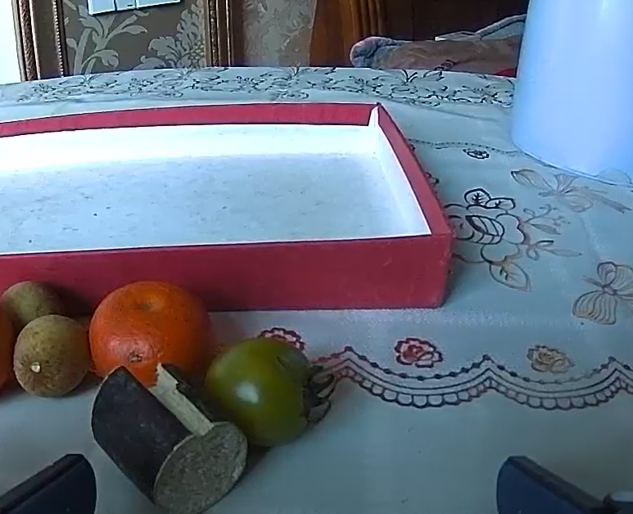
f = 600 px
Is the spot at (367, 11) at a shallower depth than the spot at (368, 81)? Answer yes or no.
no
How far does the camera sit from the spot at (43, 301)? Measure in m.
It's about 0.211 metres away.
Which of the spot at (237, 464) and the spot at (165, 19) is the camera farther from?
The spot at (165, 19) is farther.
For this image, determine the depth of the spot at (128, 290). Measure in m.
The depth is 0.204 metres.
Range to the spot at (53, 224)? Measure in m.
Maybe 0.319 metres.
